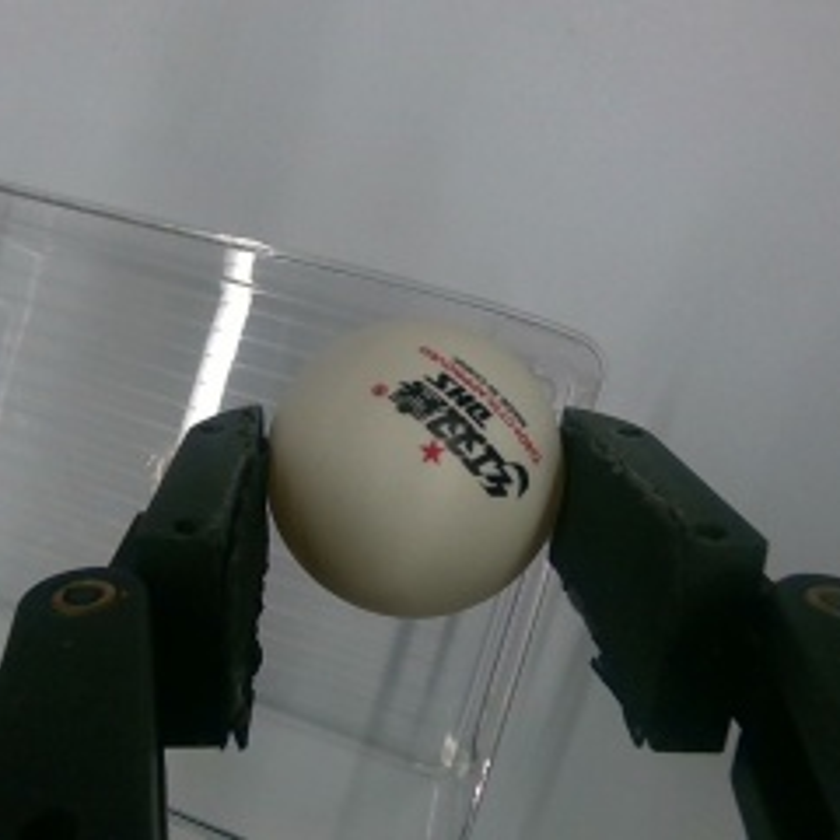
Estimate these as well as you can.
Q: Tell me the width of the white ball in the real world. I need it in millimeters. Use a full sentence.
A: The white ball has a width of 33mm.
